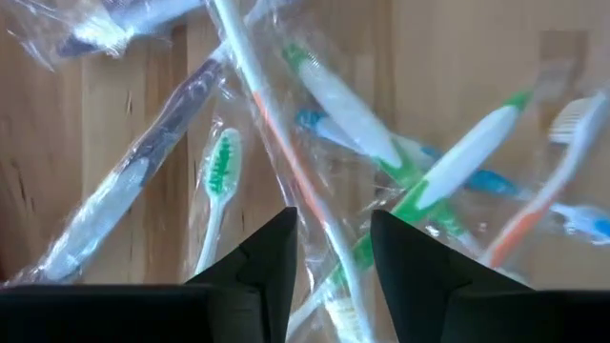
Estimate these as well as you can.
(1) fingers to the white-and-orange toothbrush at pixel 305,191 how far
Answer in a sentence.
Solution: The distance from the fingertips to the white-and-orange toothbrush at pixel 305,191 is 1.2 inches.
